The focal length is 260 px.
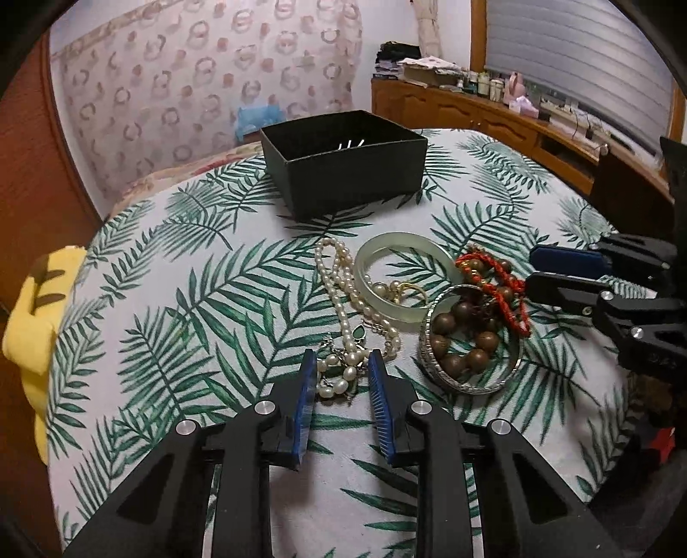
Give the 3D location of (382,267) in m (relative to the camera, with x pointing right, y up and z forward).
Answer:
(0.027, 0.016, 0.176)

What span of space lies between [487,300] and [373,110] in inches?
94.26

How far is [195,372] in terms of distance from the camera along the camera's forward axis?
132 millimetres

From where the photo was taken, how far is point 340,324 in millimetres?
150

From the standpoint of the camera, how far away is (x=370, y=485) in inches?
3.73

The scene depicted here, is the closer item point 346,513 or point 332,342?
point 346,513

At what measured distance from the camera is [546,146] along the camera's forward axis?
84.3 centimetres

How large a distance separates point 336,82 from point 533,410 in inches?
90.27

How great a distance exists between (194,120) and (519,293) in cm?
214.8

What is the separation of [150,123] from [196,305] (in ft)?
6.792

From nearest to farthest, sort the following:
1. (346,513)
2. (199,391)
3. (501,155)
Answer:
(346,513) → (199,391) → (501,155)

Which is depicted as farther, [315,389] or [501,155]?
[501,155]

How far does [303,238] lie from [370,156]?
0.084 meters

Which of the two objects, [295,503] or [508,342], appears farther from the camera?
[508,342]

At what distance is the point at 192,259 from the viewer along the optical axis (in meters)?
0.194

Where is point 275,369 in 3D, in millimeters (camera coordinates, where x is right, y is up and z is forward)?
(-36, -41, 134)

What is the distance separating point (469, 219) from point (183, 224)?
277mm

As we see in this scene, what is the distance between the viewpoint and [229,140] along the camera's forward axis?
1.654 meters

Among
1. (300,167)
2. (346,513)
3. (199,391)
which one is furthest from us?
(300,167)

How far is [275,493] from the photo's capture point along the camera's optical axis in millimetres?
92

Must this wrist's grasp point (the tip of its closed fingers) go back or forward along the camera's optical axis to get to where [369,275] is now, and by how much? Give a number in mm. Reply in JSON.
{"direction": "forward", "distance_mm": 42}

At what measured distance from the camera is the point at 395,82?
1498 mm

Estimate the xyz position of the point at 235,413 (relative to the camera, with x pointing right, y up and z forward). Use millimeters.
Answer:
(-55, -62, 118)

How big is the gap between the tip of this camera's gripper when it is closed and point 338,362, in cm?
0.5

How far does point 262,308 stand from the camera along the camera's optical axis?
0.159m

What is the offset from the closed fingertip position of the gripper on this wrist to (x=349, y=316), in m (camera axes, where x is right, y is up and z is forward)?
(0.004, 0.020, 0.022)

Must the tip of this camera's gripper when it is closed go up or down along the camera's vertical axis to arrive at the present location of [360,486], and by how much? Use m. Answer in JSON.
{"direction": "down", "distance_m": 0.052}
